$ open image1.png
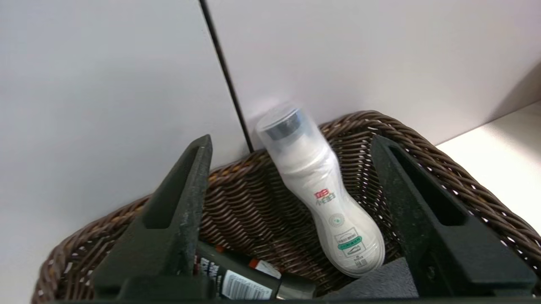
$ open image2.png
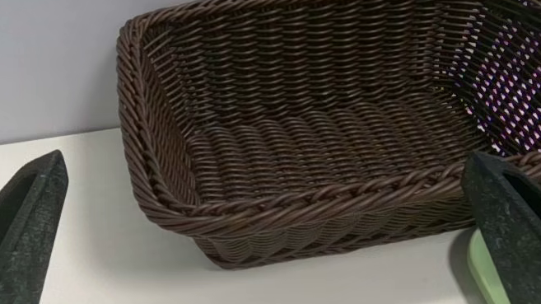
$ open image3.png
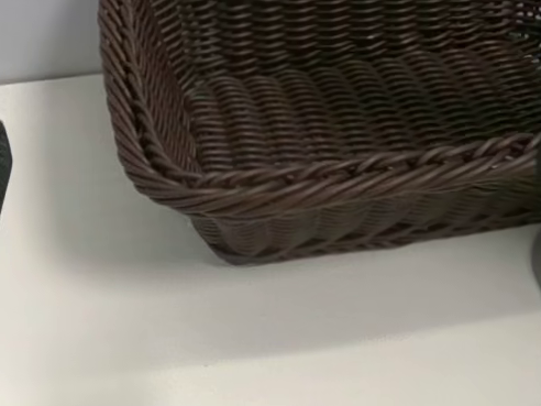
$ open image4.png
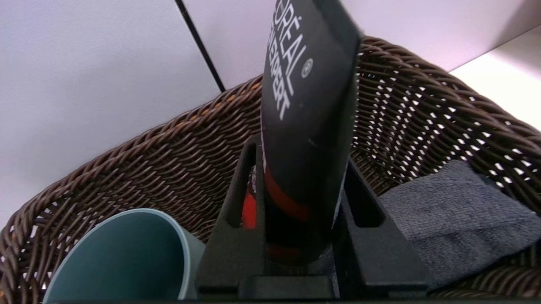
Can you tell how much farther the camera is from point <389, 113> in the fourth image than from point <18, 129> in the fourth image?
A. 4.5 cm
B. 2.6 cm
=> A. 4.5 cm
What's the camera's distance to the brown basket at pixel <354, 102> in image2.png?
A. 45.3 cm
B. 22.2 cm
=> A. 45.3 cm
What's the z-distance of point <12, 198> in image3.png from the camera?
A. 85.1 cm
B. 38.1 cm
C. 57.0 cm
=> B. 38.1 cm
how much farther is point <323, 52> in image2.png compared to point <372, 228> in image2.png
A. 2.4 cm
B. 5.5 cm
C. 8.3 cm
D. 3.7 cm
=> C. 8.3 cm
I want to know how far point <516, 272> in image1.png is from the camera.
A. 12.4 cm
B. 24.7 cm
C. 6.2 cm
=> C. 6.2 cm
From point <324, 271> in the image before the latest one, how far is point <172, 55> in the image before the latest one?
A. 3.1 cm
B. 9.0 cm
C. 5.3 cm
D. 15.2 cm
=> D. 15.2 cm
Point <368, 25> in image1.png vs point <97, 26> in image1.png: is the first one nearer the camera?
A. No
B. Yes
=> A. No
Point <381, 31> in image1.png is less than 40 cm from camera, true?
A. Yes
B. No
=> A. Yes
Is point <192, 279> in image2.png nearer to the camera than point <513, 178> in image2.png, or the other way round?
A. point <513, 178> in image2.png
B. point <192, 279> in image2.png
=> A. point <513, 178> in image2.png
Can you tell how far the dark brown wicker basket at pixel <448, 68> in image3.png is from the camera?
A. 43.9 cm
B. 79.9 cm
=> A. 43.9 cm
